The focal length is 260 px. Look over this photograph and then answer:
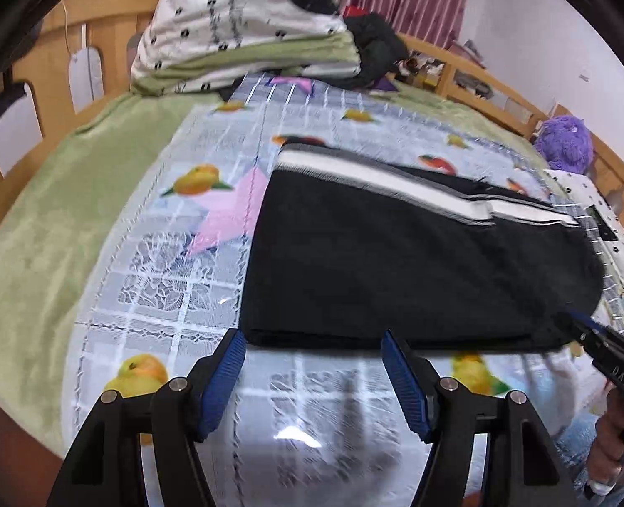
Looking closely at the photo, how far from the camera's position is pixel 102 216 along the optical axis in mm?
216

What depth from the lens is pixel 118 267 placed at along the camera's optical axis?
0.579 feet

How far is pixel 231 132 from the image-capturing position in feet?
1.170

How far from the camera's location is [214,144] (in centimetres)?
32.9

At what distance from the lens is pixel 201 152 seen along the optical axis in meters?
0.314

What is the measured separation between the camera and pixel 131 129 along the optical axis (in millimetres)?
364

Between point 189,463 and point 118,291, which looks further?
point 118,291

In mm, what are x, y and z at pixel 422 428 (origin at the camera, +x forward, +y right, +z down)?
(58, 33, 52)

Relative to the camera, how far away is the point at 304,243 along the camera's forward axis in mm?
205

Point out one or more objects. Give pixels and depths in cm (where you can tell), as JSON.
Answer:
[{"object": "fruit-print cloth", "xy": [163, 278], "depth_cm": 17.9}, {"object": "spotted pillow", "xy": [600, 223]}, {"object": "purple plush toy", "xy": [567, 141]}]

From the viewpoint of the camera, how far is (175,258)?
0.636ft

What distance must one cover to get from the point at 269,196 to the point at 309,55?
1.674 ft

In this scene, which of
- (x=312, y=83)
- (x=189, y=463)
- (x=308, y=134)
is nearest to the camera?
(x=189, y=463)

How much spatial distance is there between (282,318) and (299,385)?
45mm

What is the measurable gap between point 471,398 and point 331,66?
27.94 inches

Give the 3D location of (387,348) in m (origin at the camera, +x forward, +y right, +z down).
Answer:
(0.105, 0.034, 0.042)

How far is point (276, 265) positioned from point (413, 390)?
5.20 inches

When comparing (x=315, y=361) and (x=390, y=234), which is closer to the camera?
(x=315, y=361)
